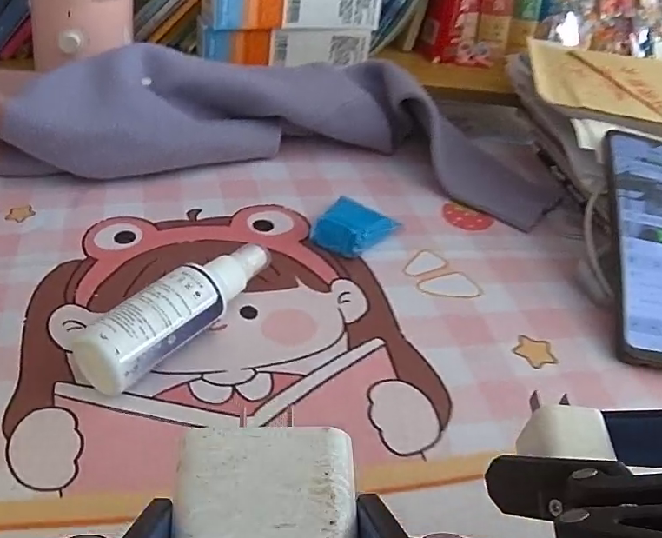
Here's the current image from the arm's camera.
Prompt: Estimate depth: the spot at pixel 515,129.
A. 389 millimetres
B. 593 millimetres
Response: B. 593 millimetres

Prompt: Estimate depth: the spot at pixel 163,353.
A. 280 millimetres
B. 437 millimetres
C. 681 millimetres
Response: A. 280 millimetres

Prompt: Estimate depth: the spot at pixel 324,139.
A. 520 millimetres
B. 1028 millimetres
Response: A. 520 millimetres

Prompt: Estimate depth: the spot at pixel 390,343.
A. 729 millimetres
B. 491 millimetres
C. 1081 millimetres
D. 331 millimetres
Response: D. 331 millimetres

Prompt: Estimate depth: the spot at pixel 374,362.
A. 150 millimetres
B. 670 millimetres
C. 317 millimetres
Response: C. 317 millimetres

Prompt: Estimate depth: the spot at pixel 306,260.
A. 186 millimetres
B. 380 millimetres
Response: B. 380 millimetres

